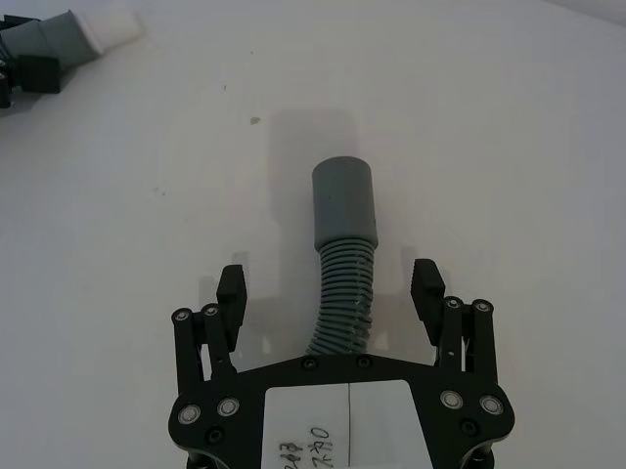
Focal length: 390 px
Which one is more in the foreground, the surface at column 149, row 227 or the surface at column 329, row 229? Answer in a sentence. Answer: The surface at column 329, row 229 is nearer.
does the camera sit more than 0.4 m from the white table located at column 509, row 137
(Y/N) Answer: N.
Tell me if the surface at column 157, row 235 is farther away than the surface at column 435, row 409. (Y/N) Answer: Y.
Depth to the surface at column 300, row 312, please. (Unit: m) Tell me briefly. Answer: About 0.163 m from the camera.
What's the camera depth reading for the surface at column 340, row 113? (Unit: m) Answer in a sentence. Answer: It's 0.192 m away.
What's the camera's distance to the surface at column 313, row 96? (Unit: m) Answer in a sentence. Answer: I'd estimate 0.195 m.
